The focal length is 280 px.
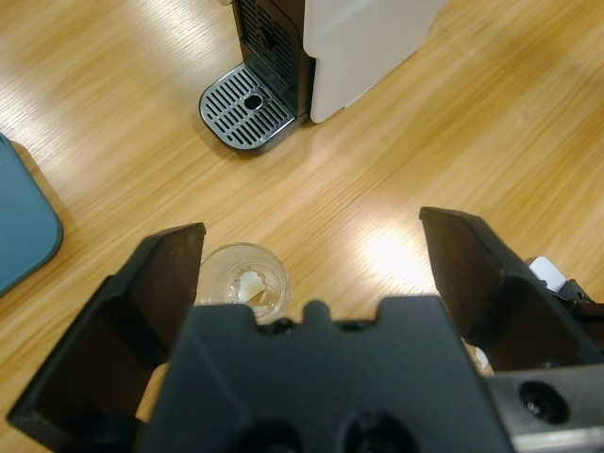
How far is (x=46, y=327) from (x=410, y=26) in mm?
456

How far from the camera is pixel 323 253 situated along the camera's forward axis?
0.294 m

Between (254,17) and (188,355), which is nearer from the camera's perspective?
(188,355)

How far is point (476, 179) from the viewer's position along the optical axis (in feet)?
1.051

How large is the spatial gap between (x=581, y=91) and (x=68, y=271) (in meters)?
0.640

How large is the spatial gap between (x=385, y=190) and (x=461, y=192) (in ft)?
0.290

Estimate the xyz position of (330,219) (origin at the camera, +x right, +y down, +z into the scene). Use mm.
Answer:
(24, -27, 300)

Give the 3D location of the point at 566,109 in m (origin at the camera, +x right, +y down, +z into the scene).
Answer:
(0.327, -0.171, 0.346)

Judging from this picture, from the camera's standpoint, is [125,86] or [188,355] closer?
[188,355]

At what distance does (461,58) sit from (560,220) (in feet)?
0.747

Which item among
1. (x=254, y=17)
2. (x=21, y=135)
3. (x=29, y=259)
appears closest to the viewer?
(x=254, y=17)

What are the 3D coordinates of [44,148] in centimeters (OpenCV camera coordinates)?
(-27.8, -10.1, 28.8)

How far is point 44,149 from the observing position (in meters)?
0.288

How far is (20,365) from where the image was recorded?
25.4cm

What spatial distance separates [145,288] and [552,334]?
106mm

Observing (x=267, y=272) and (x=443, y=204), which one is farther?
(x=443, y=204)

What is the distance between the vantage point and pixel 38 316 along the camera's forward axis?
0.860 feet

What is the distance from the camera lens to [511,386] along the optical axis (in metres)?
0.048

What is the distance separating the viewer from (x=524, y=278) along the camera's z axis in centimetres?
7.2

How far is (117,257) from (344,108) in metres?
0.290

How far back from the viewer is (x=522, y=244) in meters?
0.312

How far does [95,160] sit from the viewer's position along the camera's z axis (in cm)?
29.1

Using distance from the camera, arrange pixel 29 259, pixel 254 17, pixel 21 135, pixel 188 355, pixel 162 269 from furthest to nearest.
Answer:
pixel 21 135, pixel 29 259, pixel 254 17, pixel 162 269, pixel 188 355
